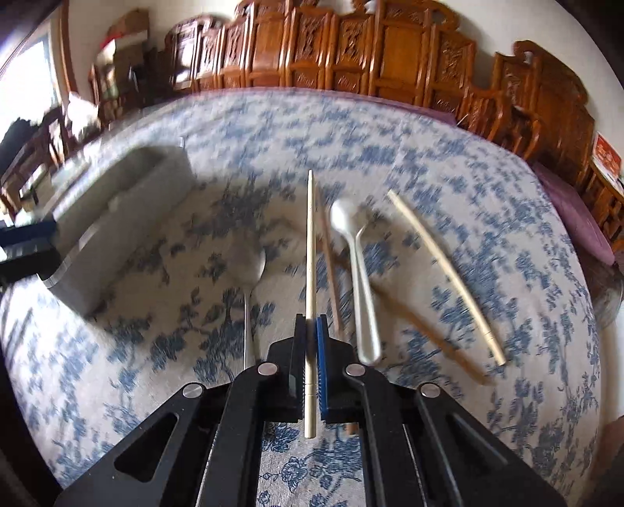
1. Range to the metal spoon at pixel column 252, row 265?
18.1 cm
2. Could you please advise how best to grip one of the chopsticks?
Gently, around the middle, across its thin width
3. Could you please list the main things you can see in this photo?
Spoons, chopsticks, a grey container, patterned tablecloth, carved wooden seating, gripper
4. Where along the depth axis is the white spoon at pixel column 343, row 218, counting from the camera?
18.8 cm
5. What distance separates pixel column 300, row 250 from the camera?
19.0 cm
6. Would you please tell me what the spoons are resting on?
The spoons are resting on the blue-and-white floral tablecloth.
